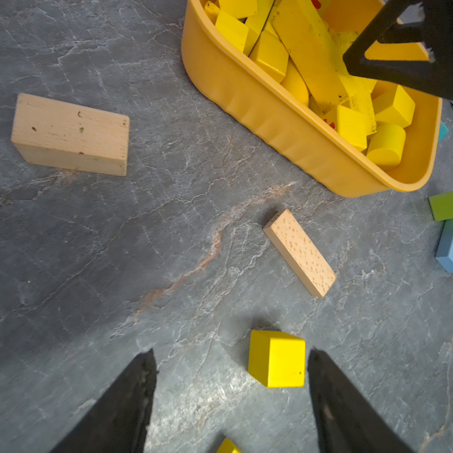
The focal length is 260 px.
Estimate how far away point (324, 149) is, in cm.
19.9
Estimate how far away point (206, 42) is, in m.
0.17
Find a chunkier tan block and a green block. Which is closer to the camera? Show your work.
Chunkier tan block: at (287, 234), depth: about 21.5 cm
Green block: at (450, 205), depth: about 30.2 cm
Comparison: 21.5 < 30.2
Answer: chunkier tan block
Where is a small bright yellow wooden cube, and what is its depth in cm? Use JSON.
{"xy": [276, 359], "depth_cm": 17.5}
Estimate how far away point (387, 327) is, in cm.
26.1
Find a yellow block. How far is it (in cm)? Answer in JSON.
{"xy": [387, 140], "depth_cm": 23.9}
